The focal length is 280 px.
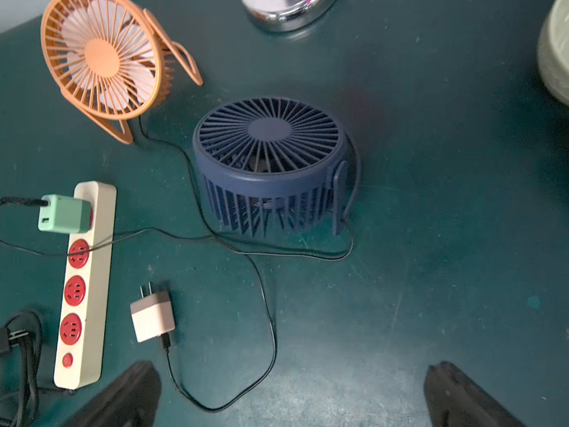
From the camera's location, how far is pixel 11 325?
44.3 cm

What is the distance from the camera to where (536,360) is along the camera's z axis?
234 millimetres

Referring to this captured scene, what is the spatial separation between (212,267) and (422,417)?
25.9 centimetres

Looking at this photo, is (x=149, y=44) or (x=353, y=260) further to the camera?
(x=149, y=44)

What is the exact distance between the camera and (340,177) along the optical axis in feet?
0.752

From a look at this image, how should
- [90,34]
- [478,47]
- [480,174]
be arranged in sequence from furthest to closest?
[90,34] → [478,47] → [480,174]

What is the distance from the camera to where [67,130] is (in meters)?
0.482

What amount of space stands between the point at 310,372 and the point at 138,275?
0.254 metres

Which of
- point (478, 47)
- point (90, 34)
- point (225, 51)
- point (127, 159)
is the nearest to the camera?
point (478, 47)

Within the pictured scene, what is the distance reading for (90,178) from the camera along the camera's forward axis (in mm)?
444

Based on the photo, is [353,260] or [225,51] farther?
[225,51]

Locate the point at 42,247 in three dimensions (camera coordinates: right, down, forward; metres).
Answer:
(-0.387, 0.051, 0.453)

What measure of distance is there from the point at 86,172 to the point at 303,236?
1.213ft

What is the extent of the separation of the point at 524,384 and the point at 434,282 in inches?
3.96

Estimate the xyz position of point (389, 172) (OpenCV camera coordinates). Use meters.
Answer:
(0.112, -0.041, 0.299)

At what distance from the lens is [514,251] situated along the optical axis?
0.252 metres

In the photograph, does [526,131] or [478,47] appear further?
[478,47]

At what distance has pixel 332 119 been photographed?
0.261 meters

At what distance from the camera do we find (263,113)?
26.6cm

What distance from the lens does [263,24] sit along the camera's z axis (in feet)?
1.209

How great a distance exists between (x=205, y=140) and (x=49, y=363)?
0.416m

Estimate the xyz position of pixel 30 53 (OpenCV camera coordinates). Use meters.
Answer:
(-0.494, -0.289, 0.557)

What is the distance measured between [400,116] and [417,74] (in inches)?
1.86
